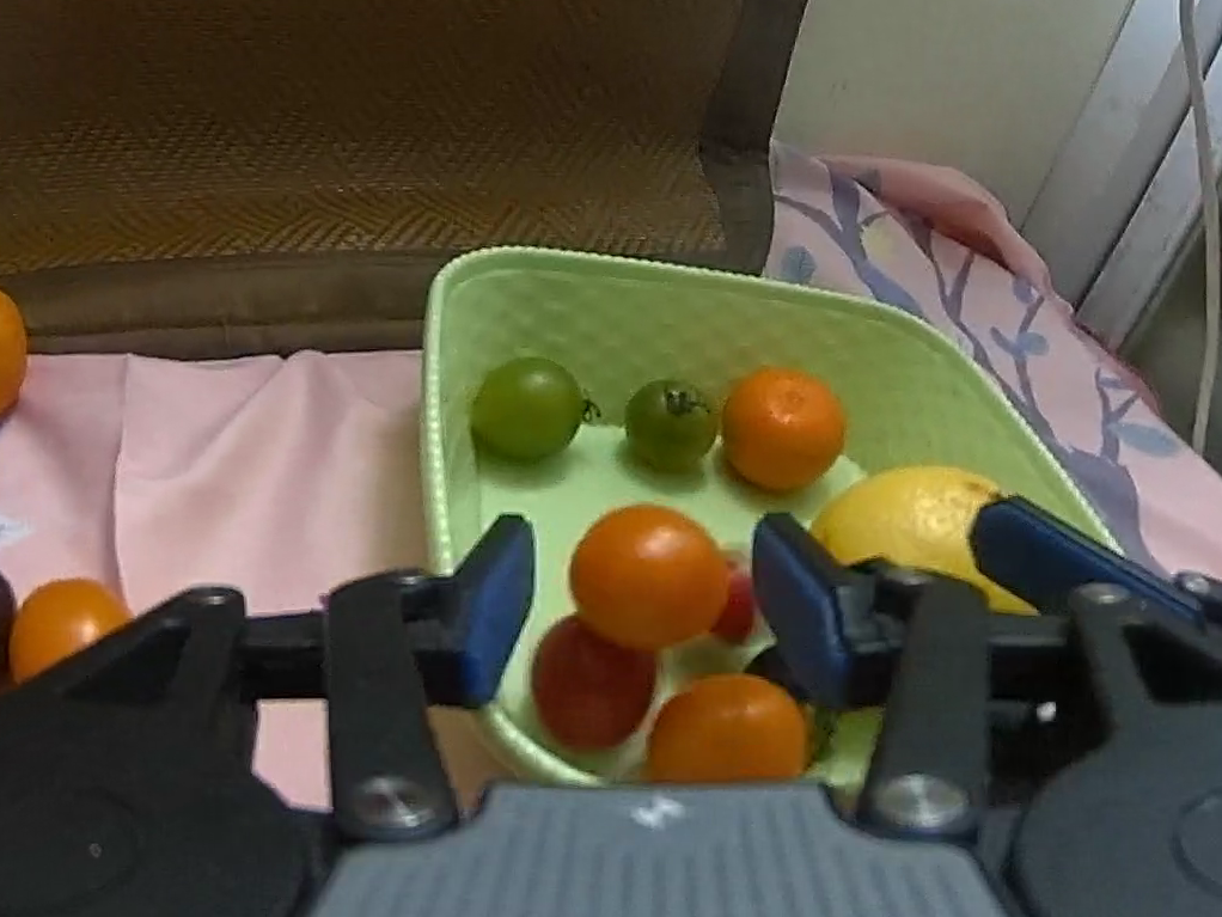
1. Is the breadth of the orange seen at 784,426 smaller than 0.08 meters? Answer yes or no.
Yes
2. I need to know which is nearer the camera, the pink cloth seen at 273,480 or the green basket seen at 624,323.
pink cloth
